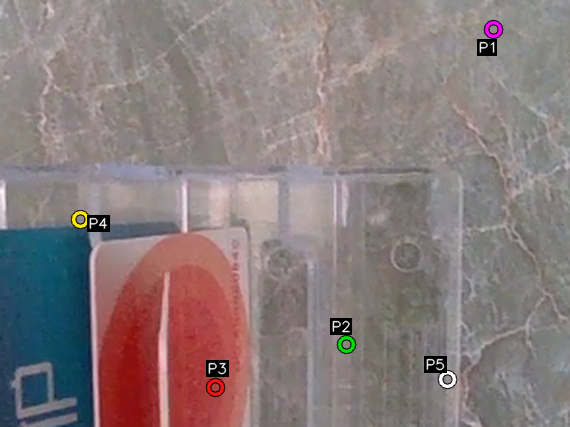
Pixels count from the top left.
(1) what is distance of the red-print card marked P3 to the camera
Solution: 14.1 cm
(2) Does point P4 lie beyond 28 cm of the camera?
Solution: No
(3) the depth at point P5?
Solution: 17.6 cm
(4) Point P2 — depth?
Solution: 17.9 cm
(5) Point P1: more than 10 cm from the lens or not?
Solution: Yes
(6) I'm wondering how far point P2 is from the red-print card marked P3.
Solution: 4.7 cm
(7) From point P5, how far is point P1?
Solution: 7.7 cm
